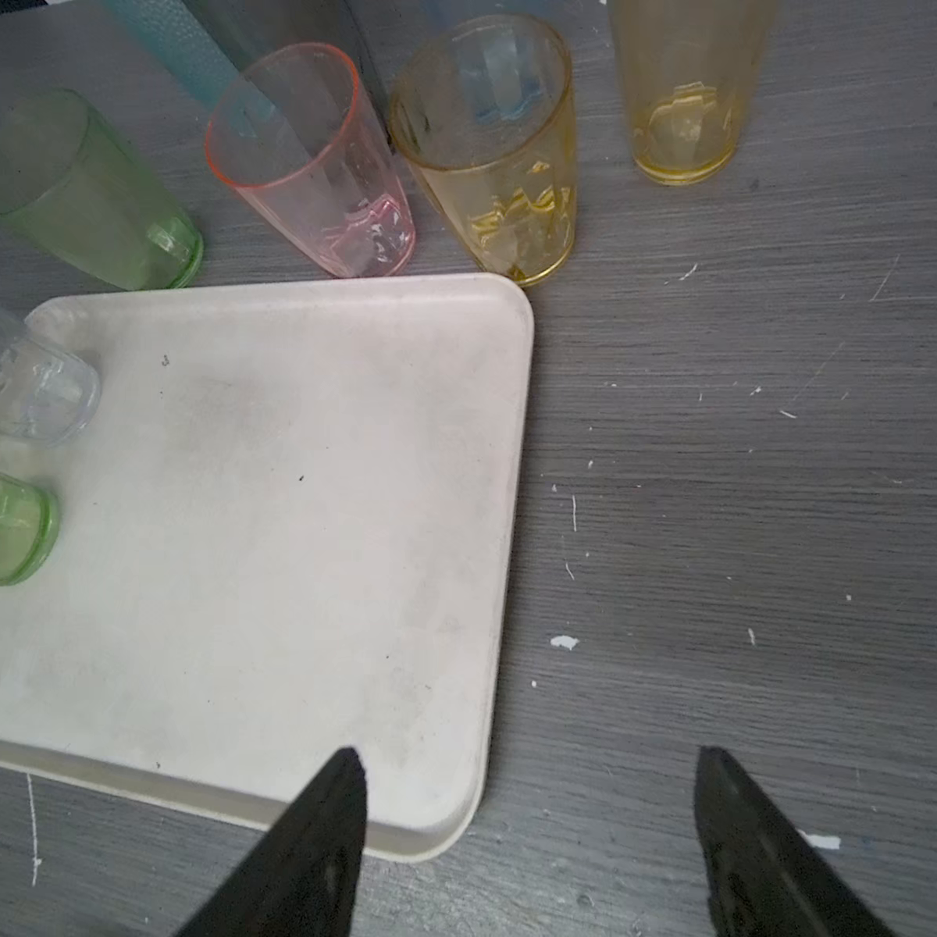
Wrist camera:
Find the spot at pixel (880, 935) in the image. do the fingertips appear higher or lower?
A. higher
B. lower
A.
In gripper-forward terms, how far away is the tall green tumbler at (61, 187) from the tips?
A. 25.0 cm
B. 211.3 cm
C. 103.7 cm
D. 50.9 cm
A.
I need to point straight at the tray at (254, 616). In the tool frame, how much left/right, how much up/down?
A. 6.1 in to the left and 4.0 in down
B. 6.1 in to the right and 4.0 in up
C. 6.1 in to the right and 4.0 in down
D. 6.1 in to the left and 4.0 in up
A.
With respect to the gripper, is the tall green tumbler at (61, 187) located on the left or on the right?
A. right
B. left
B.
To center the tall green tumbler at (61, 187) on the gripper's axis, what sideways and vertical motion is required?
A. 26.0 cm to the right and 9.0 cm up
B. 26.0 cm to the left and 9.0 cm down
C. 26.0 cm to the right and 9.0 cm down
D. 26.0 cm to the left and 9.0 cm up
D.
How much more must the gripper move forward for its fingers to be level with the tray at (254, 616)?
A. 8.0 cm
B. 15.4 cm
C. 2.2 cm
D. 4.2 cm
B.
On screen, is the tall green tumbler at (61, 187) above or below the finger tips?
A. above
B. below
A.
